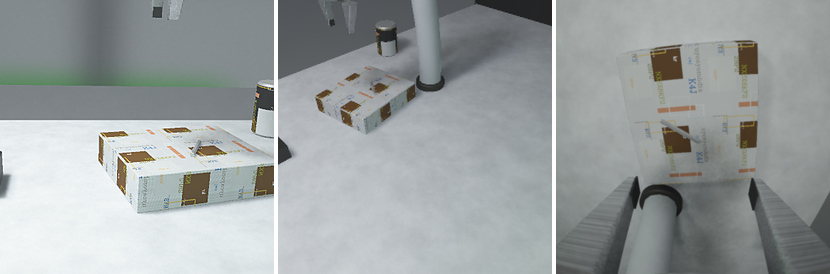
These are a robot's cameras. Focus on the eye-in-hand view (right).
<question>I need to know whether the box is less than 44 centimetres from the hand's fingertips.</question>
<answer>yes</answer>
